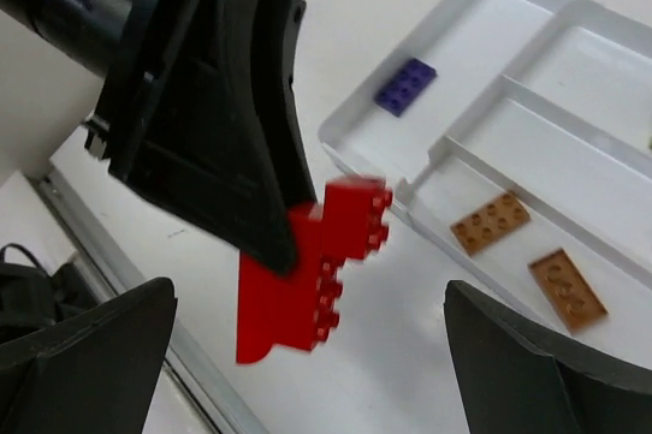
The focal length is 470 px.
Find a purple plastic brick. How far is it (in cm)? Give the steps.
Location: (413, 78)
Edges: (385, 108), (426, 64)
Apparent size = √((426 - 385)² + (108 - 64)²) = 60 px
True size ≈ 6.4 cm
Distance = focal length · true size / apparent size = 470 · 6.4 / 60 = 50.1 cm
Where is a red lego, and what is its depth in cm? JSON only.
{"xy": [286, 310], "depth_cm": 21.2}
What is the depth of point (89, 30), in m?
0.195
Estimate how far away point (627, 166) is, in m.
0.411
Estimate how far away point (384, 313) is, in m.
0.442
